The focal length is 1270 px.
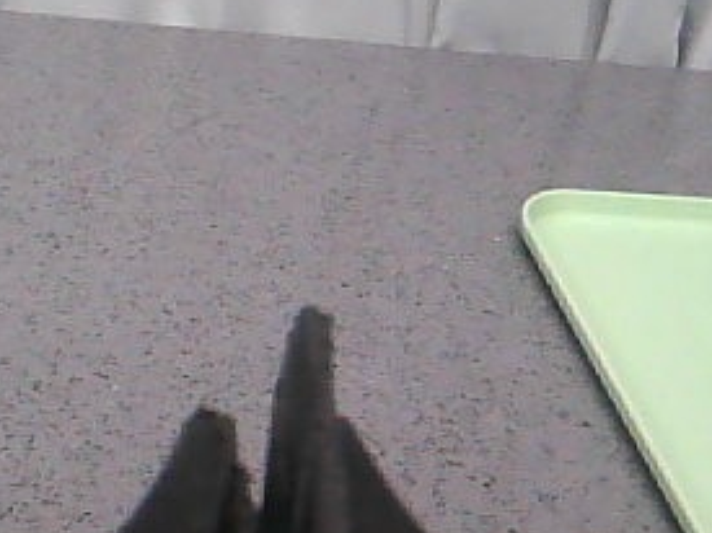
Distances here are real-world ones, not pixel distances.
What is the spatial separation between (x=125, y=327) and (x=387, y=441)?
0.110 metres

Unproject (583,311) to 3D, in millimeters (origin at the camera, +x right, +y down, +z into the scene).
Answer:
(94, 19, 536)

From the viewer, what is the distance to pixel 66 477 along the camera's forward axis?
0.406 meters

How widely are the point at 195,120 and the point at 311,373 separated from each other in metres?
0.528

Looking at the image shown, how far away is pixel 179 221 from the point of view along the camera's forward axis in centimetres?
55.4

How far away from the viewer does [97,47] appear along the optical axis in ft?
2.303

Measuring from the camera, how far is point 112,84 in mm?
665

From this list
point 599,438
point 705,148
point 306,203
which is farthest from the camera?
point 705,148

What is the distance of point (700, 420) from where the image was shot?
0.485 m

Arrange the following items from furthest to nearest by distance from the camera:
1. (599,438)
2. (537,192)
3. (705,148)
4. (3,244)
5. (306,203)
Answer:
(705,148) > (537,192) > (306,203) > (3,244) > (599,438)

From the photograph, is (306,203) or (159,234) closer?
(159,234)

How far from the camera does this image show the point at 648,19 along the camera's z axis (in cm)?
80.0

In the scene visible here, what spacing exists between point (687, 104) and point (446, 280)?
0.953ft

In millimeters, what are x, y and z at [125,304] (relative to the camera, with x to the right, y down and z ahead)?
(-90, 15, 493)

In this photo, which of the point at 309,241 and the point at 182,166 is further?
the point at 182,166

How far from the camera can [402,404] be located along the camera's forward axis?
46.6 cm

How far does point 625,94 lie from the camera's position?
0.765 m

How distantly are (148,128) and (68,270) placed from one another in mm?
141

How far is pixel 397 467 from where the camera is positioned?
1.430 ft

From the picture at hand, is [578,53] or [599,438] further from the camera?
[578,53]

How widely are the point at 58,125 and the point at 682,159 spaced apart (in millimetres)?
332

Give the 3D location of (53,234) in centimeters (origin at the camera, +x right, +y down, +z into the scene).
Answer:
(-12.8, -1.4, 52.9)

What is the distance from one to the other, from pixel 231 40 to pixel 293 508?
65.7 cm
